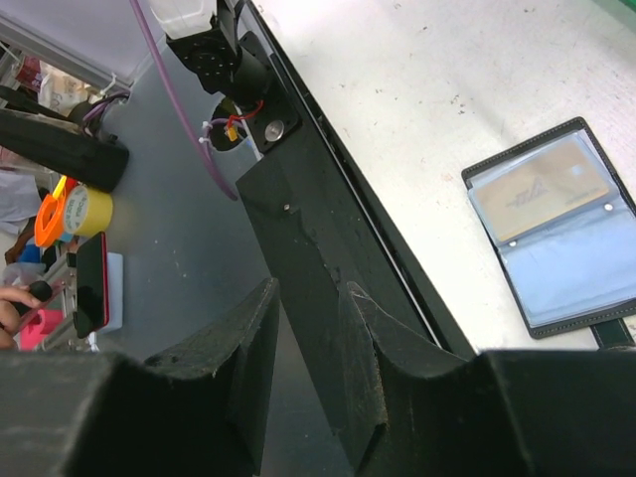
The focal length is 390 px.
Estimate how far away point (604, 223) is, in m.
0.295
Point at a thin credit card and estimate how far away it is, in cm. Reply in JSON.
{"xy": [557, 181], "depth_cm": 31.2}
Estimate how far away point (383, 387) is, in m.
0.062
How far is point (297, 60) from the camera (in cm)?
51.5
